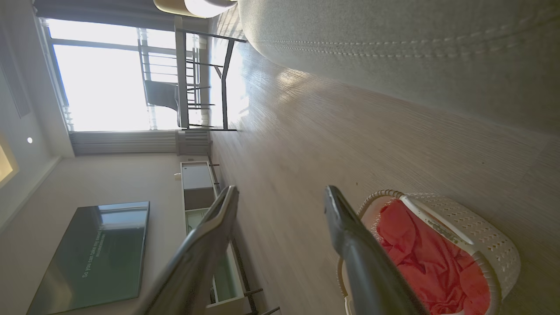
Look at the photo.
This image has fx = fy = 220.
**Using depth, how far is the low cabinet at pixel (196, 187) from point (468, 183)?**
7.9ft

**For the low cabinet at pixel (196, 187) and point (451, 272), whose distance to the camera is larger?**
the low cabinet at pixel (196, 187)

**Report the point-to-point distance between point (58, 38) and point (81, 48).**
0.9ft

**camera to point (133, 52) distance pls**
10.8ft

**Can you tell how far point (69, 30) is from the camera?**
9.6ft

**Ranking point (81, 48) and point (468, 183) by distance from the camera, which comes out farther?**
point (81, 48)

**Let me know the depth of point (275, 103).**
3.8ft

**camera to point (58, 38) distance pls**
9.6ft

